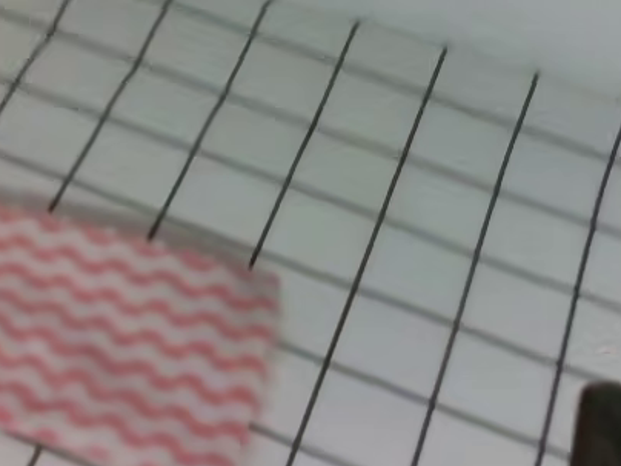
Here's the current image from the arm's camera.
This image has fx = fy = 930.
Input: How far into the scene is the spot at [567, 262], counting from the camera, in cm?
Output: ~43.7 centimetres
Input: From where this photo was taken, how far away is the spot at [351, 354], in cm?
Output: ~40.2 centimetres
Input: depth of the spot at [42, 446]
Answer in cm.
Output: ~36.6 centimetres
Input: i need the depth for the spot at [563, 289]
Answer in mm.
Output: ~431 millimetres
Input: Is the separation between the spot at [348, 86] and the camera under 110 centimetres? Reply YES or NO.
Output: YES
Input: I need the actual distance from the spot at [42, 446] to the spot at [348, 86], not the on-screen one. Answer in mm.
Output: ~223 millimetres
